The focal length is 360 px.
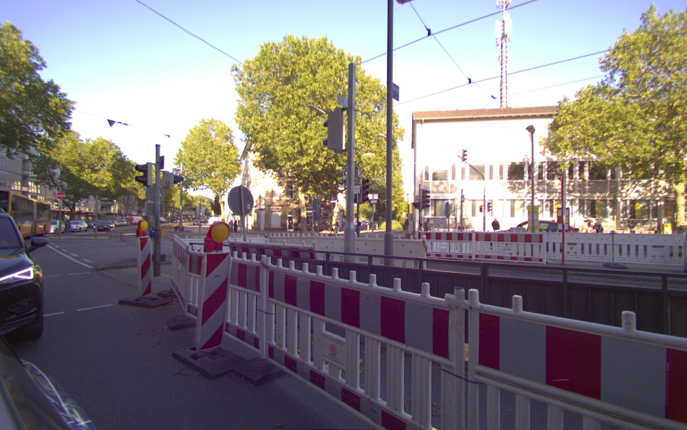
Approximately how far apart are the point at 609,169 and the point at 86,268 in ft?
121

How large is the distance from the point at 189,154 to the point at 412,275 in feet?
186

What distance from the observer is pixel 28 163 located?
64469 mm

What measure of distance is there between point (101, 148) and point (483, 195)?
6490cm

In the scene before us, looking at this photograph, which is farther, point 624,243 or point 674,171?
point 674,171

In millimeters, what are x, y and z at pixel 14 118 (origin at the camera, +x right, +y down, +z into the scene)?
(-27702, -7903, 30517)

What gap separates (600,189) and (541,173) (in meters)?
5.51

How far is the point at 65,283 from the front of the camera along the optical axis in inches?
331

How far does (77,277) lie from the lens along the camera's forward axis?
9.36m

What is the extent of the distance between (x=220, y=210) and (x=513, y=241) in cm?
7370

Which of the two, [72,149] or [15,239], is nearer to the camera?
[15,239]

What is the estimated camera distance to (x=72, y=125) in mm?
37972

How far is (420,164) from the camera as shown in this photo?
125 ft

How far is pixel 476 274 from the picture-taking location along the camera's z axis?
33.6ft

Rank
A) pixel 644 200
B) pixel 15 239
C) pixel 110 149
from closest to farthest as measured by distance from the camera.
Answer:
pixel 15 239 < pixel 644 200 < pixel 110 149

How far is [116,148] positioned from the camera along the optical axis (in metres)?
73.6

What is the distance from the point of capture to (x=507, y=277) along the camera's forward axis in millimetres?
9691

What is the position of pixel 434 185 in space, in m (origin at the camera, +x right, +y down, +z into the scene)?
(10.26, -2.98, 37.99)

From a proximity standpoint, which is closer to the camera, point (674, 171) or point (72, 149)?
point (674, 171)

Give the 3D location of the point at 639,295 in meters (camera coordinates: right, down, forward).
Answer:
(6.20, 1.63, 7.33)

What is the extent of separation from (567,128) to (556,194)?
455 inches

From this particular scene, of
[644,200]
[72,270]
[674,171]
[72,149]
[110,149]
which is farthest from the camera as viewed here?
[110,149]

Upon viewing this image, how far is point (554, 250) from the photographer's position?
12.2 metres
